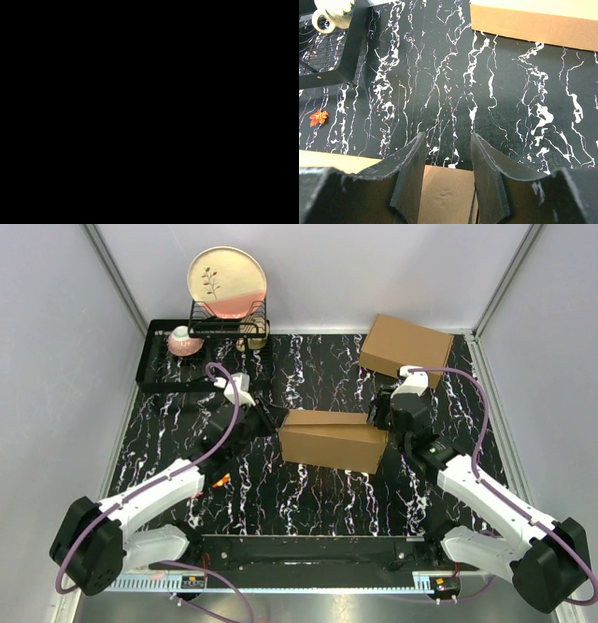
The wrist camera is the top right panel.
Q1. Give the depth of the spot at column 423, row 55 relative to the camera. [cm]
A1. 42.4 centimeters.

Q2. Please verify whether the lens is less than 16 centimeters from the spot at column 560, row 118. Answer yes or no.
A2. No.

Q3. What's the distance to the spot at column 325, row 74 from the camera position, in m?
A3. 0.396 meters.

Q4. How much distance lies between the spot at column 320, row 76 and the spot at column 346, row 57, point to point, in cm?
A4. 7.2 centimeters.

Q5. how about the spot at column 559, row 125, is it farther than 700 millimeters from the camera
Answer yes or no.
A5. No.

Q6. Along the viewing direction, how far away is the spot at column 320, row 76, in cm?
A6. 40.3 centimeters.

